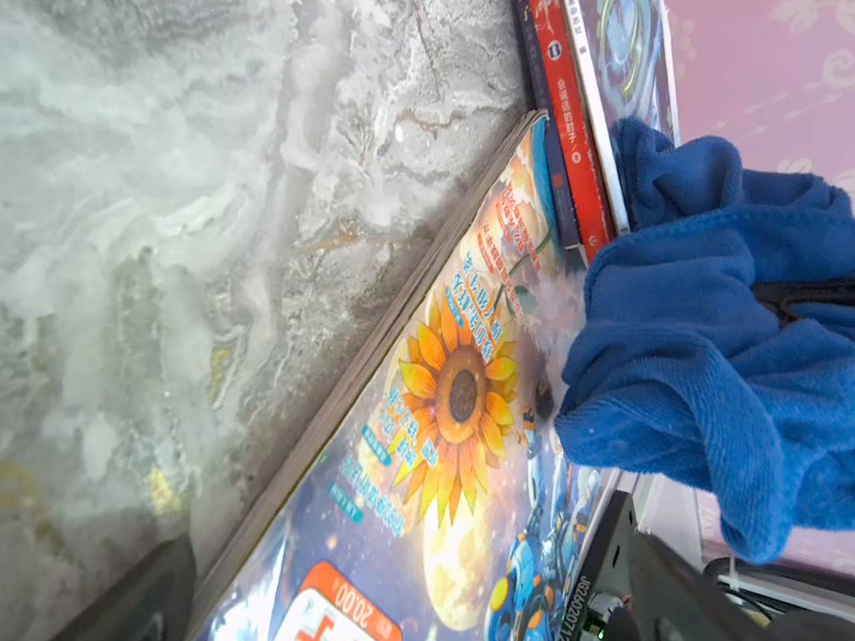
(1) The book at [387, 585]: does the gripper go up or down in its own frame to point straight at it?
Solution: down
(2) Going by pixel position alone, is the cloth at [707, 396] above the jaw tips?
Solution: yes
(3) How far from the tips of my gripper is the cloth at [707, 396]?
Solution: 10.6 centimeters
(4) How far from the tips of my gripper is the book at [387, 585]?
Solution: 5.3 centimeters
